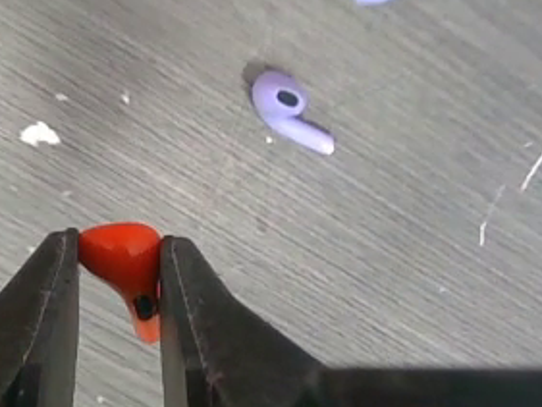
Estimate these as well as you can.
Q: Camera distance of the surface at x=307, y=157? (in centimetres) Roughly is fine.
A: About 23 cm.
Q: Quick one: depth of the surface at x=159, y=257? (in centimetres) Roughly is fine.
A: About 14 cm.
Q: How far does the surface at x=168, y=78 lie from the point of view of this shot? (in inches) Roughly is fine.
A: About 8 in.
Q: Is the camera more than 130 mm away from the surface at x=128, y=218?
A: Yes.
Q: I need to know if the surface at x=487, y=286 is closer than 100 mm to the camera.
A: No.
